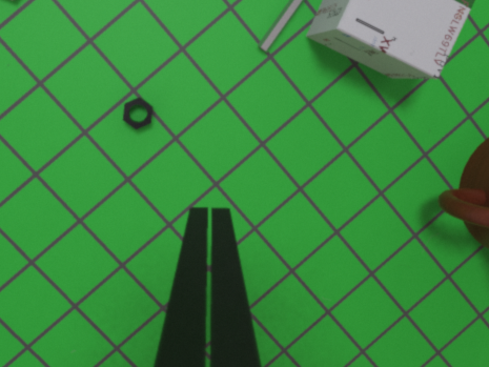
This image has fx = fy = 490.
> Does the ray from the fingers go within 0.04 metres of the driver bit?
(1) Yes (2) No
2
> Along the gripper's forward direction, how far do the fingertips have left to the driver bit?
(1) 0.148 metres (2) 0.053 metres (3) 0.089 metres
1
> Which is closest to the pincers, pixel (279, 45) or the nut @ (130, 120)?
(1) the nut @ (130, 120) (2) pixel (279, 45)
1
